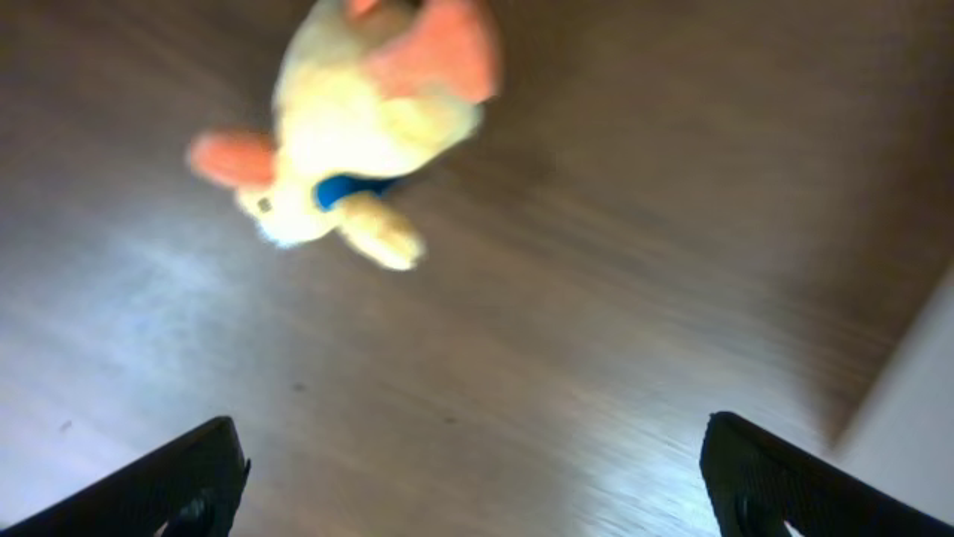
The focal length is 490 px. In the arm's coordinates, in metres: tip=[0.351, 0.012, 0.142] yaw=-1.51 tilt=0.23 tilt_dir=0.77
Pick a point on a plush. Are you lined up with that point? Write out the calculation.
Plush: at (389, 76)
Going straight down, the gripper lands at: (525, 252)
Gap right in the image ≈ -0.043 m
Gap up in the image ≈ 0.076 m
Image right, in the arm's axes = (cos(yaw), sin(yaw)) = (cos(-1.51), sin(-1.51)) = (0.061, -0.998)
Image up, in the arm's axes = (-sin(yaw), cos(yaw)) = (0.998, 0.061)
Move = gap right × image right + gap up × image up = -0.043 × (0.061, -0.998) + 0.076 × (0.998, 0.061) = (0.073, 0.048) m
Target = tip + move = (0.351, 0.012) + (0.073, 0.048) = (0.424, 0.060) m
Length of the move = √(0.073² + 0.048²) = 0.087 m
Lined up (within 0.02 m)? 0.087 ≥ 0.02, so no
